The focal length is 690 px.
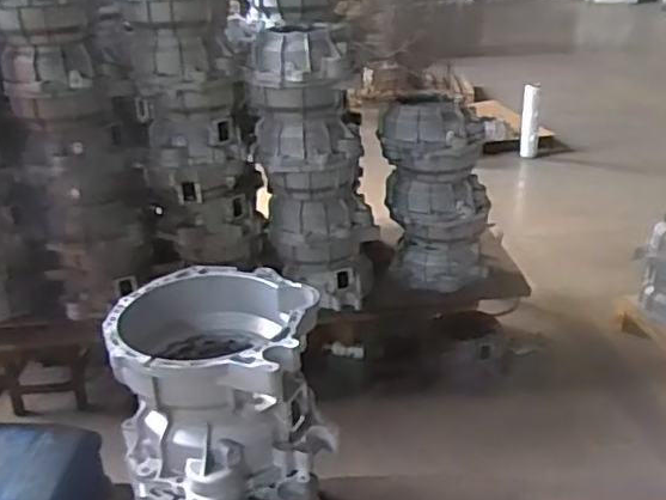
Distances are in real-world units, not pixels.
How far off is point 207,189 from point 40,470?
111.7cm

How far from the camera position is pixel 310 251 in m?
2.267

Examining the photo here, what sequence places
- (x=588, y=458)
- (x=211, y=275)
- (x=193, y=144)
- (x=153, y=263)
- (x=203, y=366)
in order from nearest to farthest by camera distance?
(x=203, y=366) → (x=211, y=275) → (x=588, y=458) → (x=193, y=144) → (x=153, y=263)

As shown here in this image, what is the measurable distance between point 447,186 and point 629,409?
0.979 m

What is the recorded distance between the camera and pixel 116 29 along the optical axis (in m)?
2.219

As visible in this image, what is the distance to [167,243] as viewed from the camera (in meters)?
2.367

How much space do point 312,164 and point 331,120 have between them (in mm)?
155

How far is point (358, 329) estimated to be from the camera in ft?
8.478

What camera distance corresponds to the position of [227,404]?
3.577ft

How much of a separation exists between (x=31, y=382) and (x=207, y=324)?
57.89 inches

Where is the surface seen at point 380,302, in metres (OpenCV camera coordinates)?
(0.175, 0.190, 2.537)

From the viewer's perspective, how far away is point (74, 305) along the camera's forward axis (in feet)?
7.542

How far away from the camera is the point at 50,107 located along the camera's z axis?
2.066 m

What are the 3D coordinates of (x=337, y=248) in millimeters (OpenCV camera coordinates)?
(16, -6, 2300)

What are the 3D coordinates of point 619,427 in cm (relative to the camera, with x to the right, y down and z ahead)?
(91.4, 56.5, 220.7)

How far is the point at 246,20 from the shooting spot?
2.465 metres

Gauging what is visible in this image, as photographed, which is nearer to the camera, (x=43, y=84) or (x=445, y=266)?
(x=43, y=84)

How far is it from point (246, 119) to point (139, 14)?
0.633 metres

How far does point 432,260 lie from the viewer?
8.108 ft

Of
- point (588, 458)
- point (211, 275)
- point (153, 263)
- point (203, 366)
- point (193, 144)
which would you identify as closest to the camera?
point (203, 366)

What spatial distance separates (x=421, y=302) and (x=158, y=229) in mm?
984

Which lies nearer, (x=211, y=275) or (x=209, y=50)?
(x=211, y=275)

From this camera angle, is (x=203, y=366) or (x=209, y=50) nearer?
(x=203, y=366)
